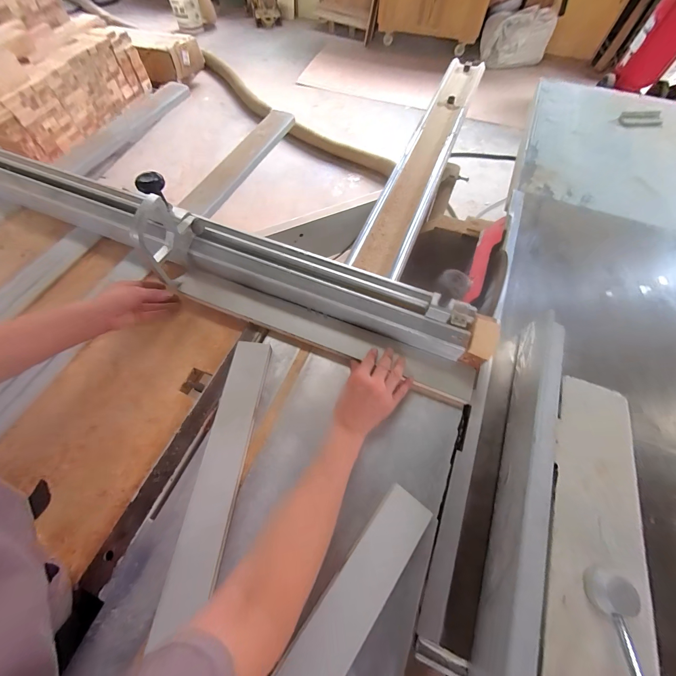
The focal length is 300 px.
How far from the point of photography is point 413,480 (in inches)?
17.89

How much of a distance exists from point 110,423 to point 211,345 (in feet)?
0.680

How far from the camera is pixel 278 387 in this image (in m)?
0.522

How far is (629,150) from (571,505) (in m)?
1.192

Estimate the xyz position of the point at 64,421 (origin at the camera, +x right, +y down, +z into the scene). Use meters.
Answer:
(-0.464, 0.142, 0.500)

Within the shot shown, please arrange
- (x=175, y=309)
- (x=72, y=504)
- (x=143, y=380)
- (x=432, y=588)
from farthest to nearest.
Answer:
(x=175, y=309)
(x=143, y=380)
(x=72, y=504)
(x=432, y=588)

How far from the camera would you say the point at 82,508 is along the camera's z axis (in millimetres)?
450

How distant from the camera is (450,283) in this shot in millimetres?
436

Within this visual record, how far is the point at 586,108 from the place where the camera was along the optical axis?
1052 mm

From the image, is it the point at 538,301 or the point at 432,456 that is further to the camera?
the point at 538,301

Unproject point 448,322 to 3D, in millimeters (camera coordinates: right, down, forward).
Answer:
(190, -27, 507)

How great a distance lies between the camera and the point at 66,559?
1.356 feet

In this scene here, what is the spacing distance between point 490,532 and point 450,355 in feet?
0.873

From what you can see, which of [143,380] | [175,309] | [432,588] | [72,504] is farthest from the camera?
[175,309]

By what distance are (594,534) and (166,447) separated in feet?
2.054

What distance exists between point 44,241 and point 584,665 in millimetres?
1233

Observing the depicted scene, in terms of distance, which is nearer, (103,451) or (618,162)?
(103,451)

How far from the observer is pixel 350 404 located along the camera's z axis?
450 millimetres

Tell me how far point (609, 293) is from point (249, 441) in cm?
83.0

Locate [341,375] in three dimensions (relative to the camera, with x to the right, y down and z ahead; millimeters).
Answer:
(5, 68, 534)

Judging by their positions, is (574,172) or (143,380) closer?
(143,380)

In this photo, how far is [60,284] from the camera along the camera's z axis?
2.162ft

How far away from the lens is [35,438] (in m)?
0.486
